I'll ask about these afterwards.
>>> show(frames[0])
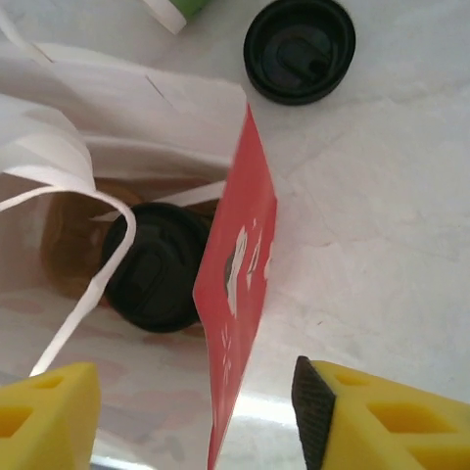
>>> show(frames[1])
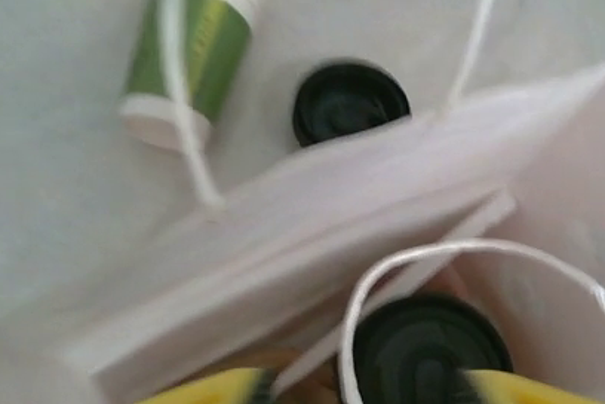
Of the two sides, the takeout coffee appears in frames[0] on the left.
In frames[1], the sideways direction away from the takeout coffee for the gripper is left.
